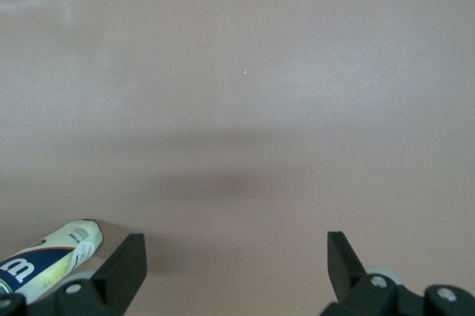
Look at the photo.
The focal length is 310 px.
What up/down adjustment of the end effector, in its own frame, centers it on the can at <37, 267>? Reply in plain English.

Nudge it 168 mm down.

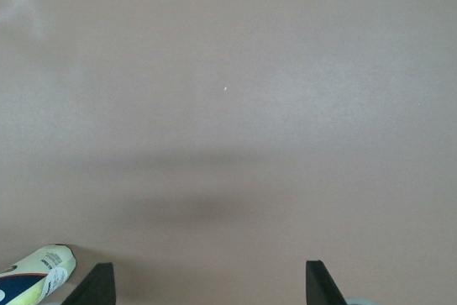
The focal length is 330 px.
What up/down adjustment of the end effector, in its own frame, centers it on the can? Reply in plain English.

Nudge it 164 mm down.

